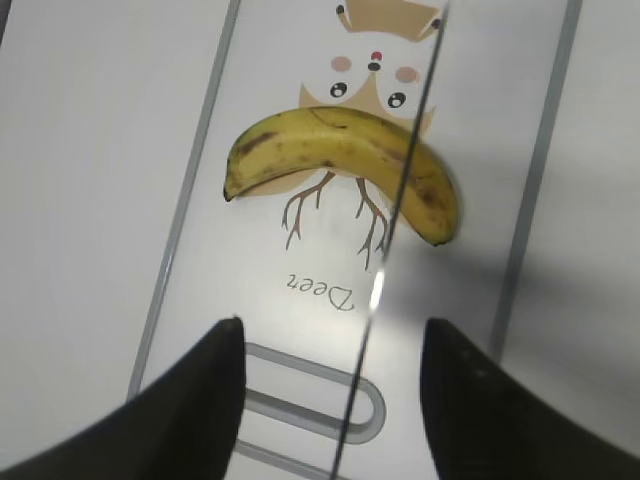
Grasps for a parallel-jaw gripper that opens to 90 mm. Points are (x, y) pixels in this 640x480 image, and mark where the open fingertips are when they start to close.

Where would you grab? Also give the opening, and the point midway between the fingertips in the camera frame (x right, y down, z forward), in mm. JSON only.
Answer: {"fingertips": [[341, 191], [360, 99]], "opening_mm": 57, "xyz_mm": [17, -48, 298]}

